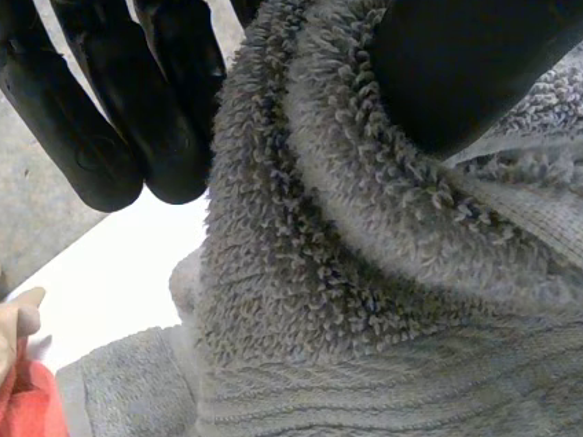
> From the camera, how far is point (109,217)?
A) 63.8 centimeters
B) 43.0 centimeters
A
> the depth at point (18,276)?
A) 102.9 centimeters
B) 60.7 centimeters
B
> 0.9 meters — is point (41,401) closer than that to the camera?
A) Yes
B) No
A
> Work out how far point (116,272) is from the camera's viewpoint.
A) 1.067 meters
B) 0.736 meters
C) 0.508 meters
C
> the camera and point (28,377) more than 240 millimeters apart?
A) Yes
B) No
A
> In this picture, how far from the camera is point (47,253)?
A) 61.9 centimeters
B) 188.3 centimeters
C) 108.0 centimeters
A
